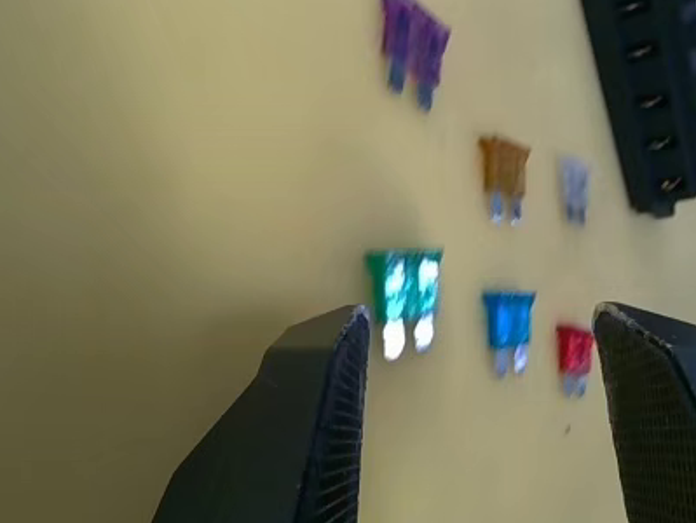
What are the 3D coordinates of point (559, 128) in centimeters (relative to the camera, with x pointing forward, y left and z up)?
(21.4, -6.6, 4.2)

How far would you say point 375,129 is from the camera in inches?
5.26

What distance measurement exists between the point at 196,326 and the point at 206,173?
0.022 m

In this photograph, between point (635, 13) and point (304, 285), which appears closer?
point (304, 285)

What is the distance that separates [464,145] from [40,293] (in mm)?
105

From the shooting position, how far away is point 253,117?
0.355 ft

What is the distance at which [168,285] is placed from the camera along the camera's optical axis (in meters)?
0.092

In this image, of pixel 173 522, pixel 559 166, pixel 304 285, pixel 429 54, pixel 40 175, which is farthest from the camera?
pixel 559 166

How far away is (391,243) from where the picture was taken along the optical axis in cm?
13.2

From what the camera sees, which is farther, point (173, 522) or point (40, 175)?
point (40, 175)

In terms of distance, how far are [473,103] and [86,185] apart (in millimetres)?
106

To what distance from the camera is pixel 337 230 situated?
0.393 ft

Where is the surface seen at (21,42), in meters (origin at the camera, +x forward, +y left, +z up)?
(0.083, 0.037, 0.025)

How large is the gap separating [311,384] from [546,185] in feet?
0.471

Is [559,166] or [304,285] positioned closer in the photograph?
[304,285]

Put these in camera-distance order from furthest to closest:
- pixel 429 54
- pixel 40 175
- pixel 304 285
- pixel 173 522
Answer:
pixel 429 54
pixel 304 285
pixel 40 175
pixel 173 522

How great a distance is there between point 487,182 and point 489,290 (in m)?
0.027

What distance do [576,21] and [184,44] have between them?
18.3 centimetres

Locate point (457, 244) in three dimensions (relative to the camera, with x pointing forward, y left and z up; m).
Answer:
(0.152, -0.024, 0.004)

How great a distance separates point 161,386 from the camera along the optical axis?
8.9 cm

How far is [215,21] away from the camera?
0.344 feet

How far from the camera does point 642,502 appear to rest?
0.078m

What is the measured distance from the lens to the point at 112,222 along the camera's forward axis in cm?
8.8
